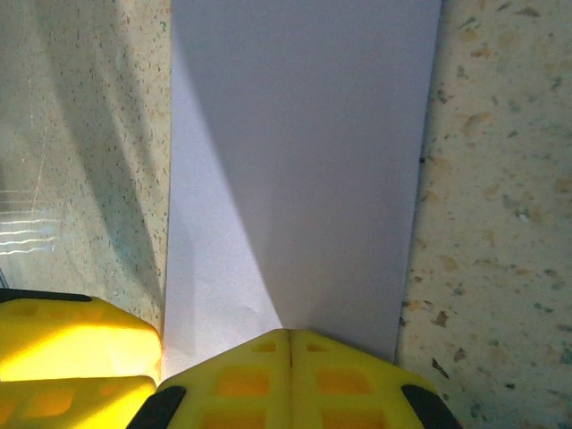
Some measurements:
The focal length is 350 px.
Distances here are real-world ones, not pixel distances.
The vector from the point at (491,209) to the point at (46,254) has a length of 34.2 cm.
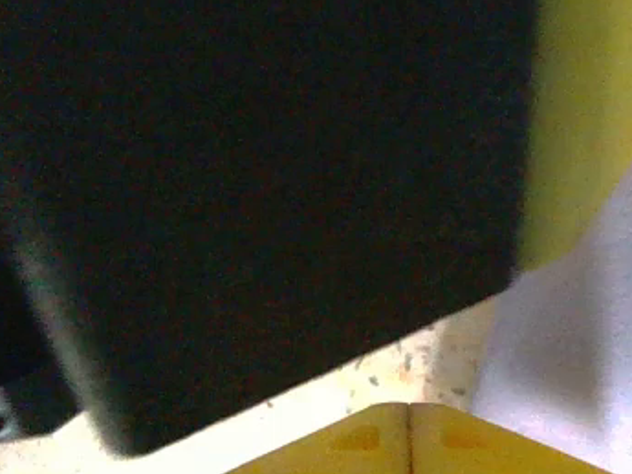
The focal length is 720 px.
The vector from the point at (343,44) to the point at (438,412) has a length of 6.0 cm.
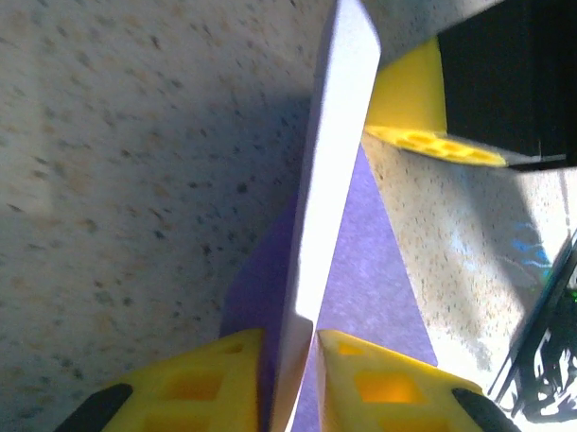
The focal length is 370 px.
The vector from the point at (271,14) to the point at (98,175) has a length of 8.2 cm.
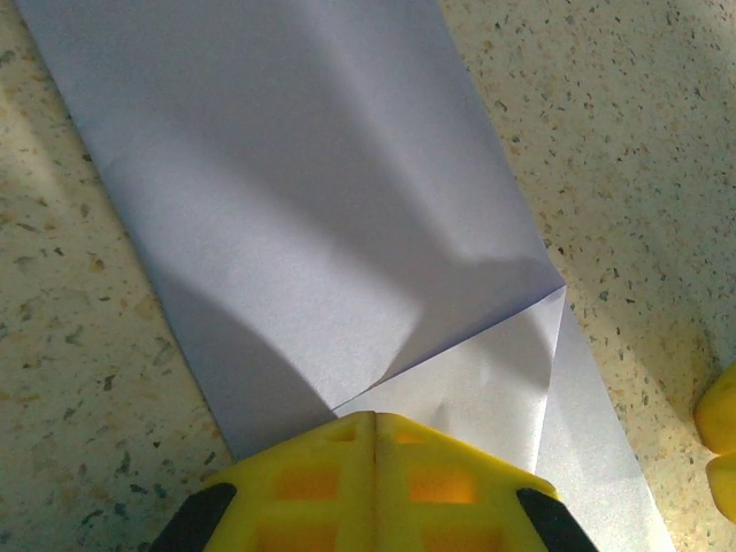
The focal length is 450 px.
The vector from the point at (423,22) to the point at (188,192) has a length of 8.2 cm.
